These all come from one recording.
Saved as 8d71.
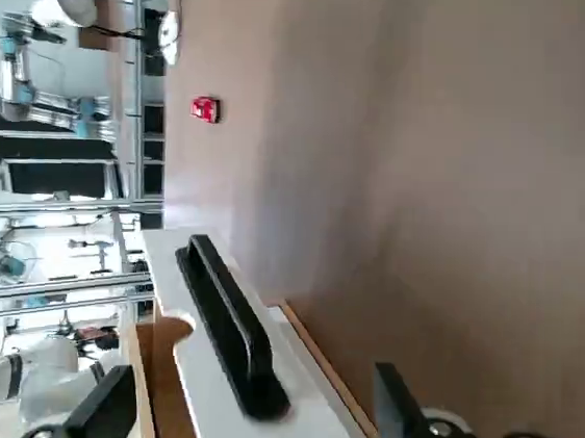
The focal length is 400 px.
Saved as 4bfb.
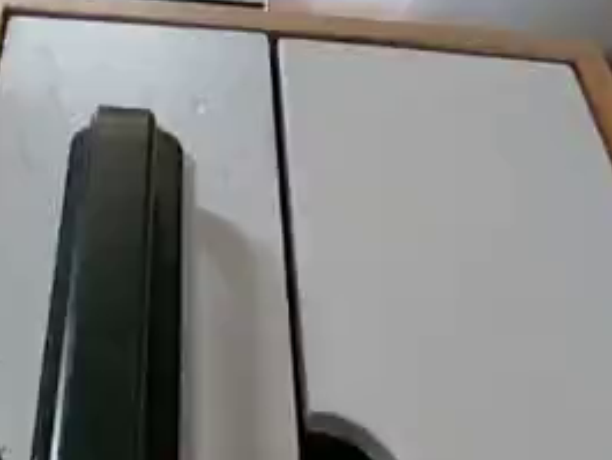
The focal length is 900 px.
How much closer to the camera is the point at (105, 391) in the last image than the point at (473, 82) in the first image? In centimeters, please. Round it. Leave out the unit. 12
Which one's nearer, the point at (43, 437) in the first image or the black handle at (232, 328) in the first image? point at (43, 437) in the first image
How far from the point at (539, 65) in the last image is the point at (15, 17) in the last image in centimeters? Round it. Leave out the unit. 17
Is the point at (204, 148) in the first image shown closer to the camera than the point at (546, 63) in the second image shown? No
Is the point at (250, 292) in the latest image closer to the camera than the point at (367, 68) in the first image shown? Yes
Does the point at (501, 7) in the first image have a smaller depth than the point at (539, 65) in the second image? Yes
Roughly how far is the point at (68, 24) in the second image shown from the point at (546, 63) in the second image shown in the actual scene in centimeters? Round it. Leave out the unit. 16
